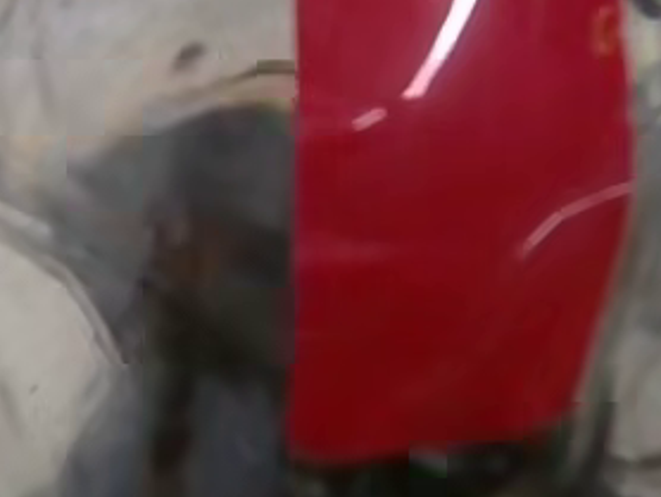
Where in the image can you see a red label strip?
(457, 63)

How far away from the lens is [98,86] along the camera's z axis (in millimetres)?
166

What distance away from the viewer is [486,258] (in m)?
0.12

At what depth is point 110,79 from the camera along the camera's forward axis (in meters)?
0.17

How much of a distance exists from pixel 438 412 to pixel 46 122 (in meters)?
0.10

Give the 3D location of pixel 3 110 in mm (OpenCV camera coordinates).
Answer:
(-63, -27, 175)

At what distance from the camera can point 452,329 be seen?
110 millimetres

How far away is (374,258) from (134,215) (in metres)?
0.04

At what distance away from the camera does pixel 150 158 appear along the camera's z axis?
145 millimetres

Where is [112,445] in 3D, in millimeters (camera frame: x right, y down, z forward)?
(-21, 19, 90)

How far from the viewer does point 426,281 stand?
11.2 cm

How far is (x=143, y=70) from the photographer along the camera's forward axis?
0.16 metres

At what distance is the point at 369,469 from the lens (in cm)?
7.8
